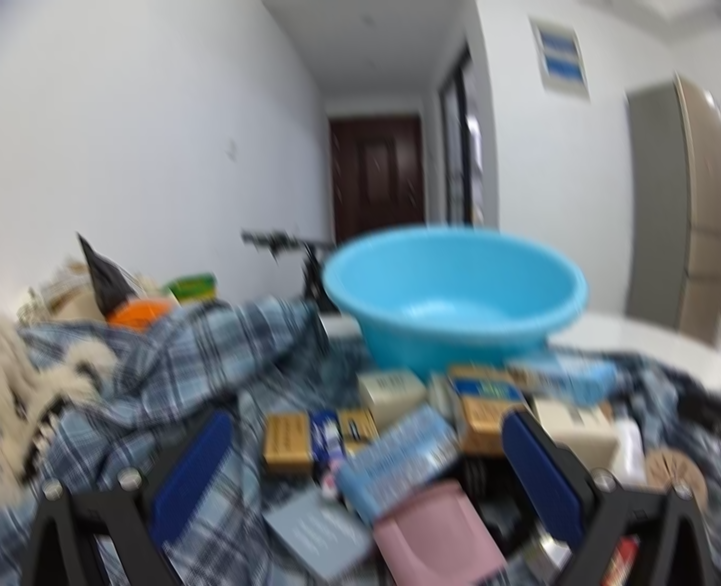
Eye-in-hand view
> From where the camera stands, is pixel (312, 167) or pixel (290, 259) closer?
It looks like pixel (290, 259) is nearer.
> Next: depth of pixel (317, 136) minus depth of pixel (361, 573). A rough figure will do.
Pixel (317, 136) sits 2.8 m further back.
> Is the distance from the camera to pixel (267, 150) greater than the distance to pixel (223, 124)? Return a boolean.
true
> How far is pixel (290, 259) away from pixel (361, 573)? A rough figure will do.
It's about 2.0 m.
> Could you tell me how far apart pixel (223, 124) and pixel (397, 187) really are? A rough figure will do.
Straight line: 3.2 m.
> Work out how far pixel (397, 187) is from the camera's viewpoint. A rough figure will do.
Approximately 4.1 m.
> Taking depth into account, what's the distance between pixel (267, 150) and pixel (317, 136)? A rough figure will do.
roughly 1.5 m
